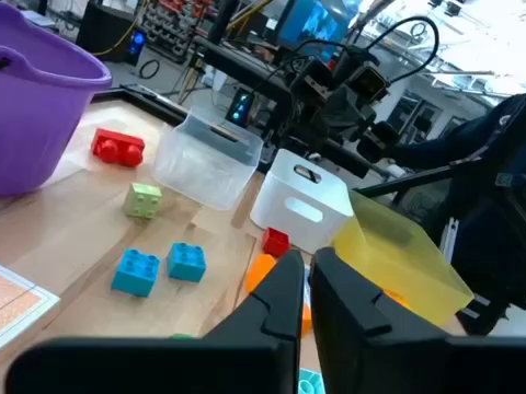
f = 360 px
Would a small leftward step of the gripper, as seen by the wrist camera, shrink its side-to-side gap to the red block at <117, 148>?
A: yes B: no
A
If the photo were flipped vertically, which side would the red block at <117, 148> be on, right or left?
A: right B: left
B
